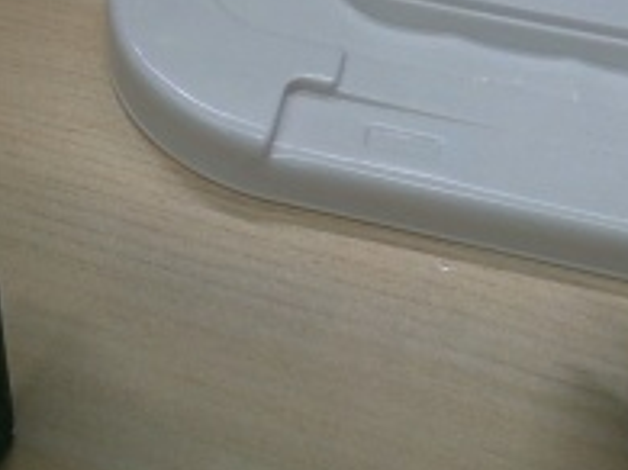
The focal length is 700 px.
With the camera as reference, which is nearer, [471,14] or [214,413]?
[214,413]

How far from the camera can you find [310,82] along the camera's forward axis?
0.114 meters

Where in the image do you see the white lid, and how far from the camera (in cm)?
(549, 78), 12.5 cm

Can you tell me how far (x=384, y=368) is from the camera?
4.07 inches

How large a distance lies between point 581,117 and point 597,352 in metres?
0.038

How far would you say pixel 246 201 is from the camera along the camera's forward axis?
116 millimetres

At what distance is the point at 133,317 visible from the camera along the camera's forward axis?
0.105 meters

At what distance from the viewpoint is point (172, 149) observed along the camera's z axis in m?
0.117

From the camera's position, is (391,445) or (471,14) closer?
(391,445)

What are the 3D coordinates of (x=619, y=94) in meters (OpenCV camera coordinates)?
(0.052, -0.024, 0.124)

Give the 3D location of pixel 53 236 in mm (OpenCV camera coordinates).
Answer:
(-42, 0, 111)

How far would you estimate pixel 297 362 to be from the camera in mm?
103

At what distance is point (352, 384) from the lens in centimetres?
10.2

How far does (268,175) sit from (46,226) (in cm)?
3.7

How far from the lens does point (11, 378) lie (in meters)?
0.099

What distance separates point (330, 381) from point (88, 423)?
35mm
